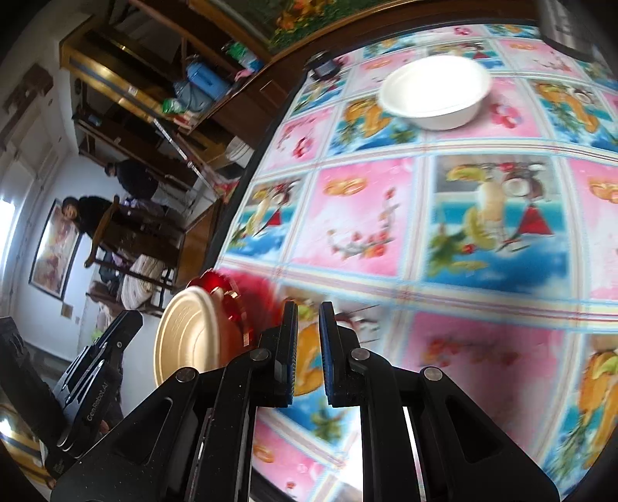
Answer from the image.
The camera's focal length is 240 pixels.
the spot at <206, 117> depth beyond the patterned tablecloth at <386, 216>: 3.9 ft
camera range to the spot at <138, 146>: 8.7 ft
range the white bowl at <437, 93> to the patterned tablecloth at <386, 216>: 0.6 ft
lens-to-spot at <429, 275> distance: 0.5 ft
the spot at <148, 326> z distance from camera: 7.8 ft
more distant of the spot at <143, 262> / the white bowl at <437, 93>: The spot at <143, 262>
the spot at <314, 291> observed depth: 0.7 ft
